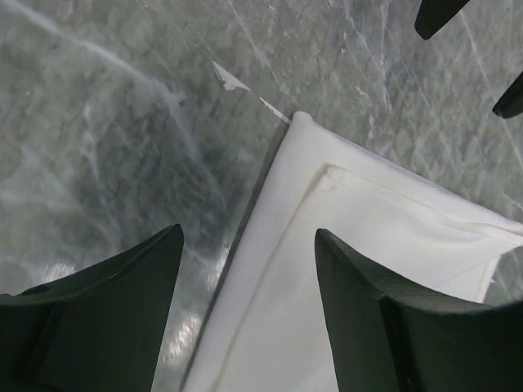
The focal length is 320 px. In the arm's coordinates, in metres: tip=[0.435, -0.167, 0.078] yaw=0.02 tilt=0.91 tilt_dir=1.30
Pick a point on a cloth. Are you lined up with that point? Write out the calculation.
Cloth: at (264, 343)
Spot straight below the gripper: (219, 223)
Error right in the image ≈ 0.032 m
Error up in the image ≈ -0.085 m
Image right, in the arm's axes = (cos(yaw), sin(yaw)) = (cos(0.02), sin(0.02)) = (1.000, 0.020)
Image up, in the arm's axes = (-sin(yaw), cos(yaw)) = (-0.020, 1.000)
Move = error right · image right + error up · image up = 0.032 · (1.000, 0.020) + (-0.085) · (-0.020, 1.000) = (0.034, -0.084) m
Target = tip + move = (0.435, -0.167) + (0.034, -0.084) = (0.469, -0.251) m
Length of the move = √(0.034² + (-0.084)²) = 0.091 m
Lined up (within 0.02 m)? 0.091 ≥ 0.02, so no
